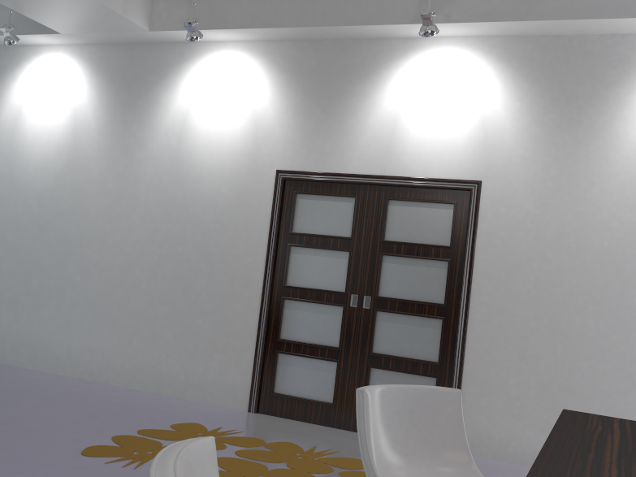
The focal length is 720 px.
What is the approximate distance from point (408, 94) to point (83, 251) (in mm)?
3419

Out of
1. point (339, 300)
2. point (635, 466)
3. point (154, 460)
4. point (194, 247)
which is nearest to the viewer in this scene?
point (154, 460)

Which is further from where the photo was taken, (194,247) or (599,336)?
(194,247)

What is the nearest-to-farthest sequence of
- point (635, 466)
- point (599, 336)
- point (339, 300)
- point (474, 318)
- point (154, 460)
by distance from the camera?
1. point (154, 460)
2. point (635, 466)
3. point (599, 336)
4. point (474, 318)
5. point (339, 300)

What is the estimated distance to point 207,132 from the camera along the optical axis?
649 cm

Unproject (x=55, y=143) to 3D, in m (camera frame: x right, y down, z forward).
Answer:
(-2.59, -0.94, 7.16)

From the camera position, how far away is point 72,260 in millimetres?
6945

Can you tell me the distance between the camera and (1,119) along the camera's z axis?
7466 millimetres

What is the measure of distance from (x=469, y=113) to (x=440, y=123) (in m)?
0.23

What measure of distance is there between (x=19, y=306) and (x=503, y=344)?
4.68 m

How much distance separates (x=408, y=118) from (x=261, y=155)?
52.9 inches

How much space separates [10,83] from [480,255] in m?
5.14

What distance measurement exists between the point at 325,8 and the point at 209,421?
339cm

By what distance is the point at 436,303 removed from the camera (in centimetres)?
556

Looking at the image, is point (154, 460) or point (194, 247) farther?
point (194, 247)

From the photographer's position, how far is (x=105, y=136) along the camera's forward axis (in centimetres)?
693

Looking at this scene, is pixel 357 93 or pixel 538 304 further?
pixel 357 93

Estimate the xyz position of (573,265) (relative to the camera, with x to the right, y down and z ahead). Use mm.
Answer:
(1856, 194, 5182)

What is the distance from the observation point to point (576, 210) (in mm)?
5208

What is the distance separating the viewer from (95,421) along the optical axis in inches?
204

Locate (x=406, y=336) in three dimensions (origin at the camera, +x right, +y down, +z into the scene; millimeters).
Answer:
(696, 772, 5655)

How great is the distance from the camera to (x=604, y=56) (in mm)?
5227

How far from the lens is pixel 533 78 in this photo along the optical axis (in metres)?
5.41
